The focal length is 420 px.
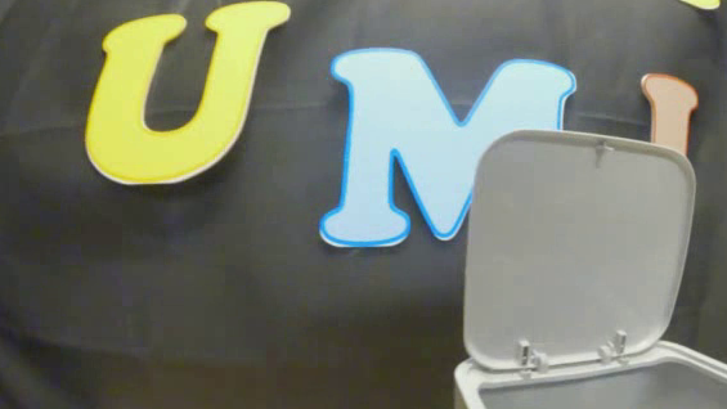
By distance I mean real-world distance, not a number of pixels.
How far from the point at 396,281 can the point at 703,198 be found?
652 millimetres

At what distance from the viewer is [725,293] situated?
564 mm

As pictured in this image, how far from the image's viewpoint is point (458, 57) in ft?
2.136

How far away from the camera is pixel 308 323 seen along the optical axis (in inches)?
22.76

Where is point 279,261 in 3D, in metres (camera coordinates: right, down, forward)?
(-0.123, 0.089, 0.581)

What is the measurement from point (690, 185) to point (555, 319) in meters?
0.203

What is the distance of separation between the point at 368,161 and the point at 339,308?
0.796 feet

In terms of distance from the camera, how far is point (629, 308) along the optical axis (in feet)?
0.987

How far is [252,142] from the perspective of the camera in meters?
0.587

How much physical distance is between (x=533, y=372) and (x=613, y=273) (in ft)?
0.398

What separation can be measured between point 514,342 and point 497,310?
0.037 metres

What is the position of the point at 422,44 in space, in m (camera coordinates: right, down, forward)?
(0.082, -0.307, 0.645)

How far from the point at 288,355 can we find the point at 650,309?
0.492m

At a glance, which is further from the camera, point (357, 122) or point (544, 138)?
point (357, 122)

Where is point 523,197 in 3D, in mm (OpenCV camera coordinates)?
(120, -7, 294)

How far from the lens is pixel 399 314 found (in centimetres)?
58.3

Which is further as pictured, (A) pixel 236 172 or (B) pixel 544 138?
(A) pixel 236 172

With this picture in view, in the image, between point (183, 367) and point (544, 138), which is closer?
point (544, 138)

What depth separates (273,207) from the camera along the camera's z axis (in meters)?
0.584

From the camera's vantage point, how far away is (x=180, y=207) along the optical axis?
0.571 metres

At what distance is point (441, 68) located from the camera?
25.51 inches
